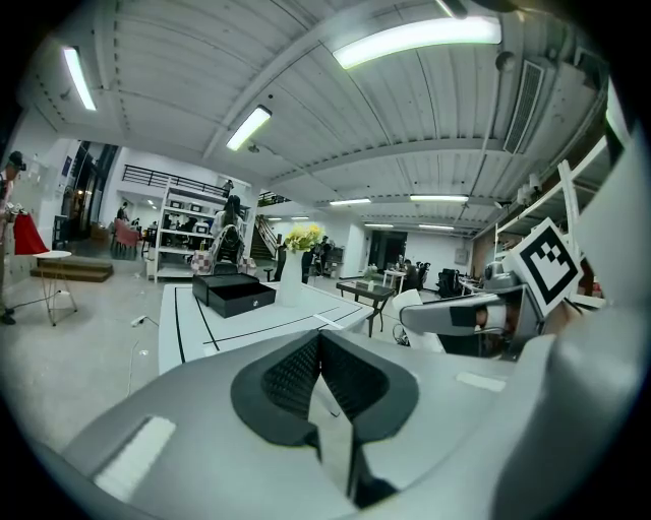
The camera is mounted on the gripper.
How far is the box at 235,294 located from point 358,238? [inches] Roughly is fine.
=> 188 in
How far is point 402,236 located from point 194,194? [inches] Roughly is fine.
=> 225 in
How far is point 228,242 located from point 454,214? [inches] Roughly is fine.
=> 229 in
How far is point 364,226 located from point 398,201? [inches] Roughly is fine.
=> 58 in
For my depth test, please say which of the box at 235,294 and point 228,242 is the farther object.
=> point 228,242
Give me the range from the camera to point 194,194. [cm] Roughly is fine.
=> 247 cm
